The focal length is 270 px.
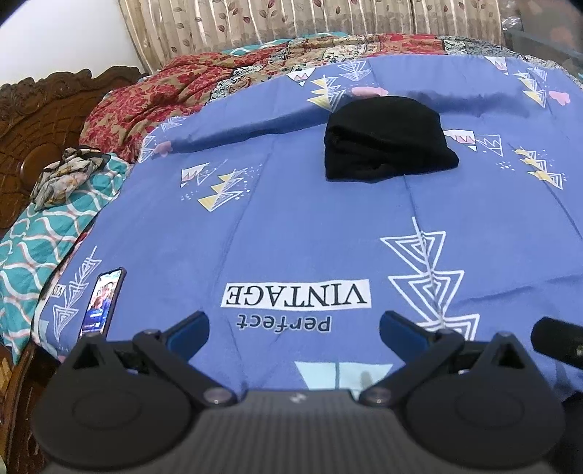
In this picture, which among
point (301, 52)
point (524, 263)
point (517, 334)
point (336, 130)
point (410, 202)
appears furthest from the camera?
point (301, 52)

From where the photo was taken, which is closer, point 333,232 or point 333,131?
point 333,232

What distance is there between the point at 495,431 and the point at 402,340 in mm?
75

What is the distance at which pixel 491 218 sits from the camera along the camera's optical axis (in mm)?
296

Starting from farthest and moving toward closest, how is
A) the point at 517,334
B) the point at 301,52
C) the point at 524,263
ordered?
the point at 301,52 > the point at 524,263 > the point at 517,334

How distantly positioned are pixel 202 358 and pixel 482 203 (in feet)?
1.344

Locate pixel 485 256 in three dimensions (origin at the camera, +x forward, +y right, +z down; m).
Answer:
(0.263, 0.218, 0.006)

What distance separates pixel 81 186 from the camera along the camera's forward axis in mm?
523

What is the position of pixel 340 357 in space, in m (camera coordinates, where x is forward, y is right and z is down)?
(0.237, 0.039, 0.098)

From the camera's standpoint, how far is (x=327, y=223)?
0.367 meters

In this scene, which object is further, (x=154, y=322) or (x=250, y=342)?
(x=154, y=322)

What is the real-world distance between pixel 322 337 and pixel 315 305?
4.0 centimetres

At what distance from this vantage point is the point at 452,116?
1.621 feet

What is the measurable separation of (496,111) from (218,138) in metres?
0.708

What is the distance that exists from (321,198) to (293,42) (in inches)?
37.54

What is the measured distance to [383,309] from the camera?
0.862 ft

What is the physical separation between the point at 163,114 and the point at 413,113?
2.594 feet

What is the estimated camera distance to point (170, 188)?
1.820ft

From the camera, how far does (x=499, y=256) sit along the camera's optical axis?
0.836 ft

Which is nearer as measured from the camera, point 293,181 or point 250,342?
point 250,342

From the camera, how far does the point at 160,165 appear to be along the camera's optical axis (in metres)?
0.670

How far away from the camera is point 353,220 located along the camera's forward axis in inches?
14.18

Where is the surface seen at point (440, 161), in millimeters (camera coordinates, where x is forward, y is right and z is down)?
(377, 228, -144)
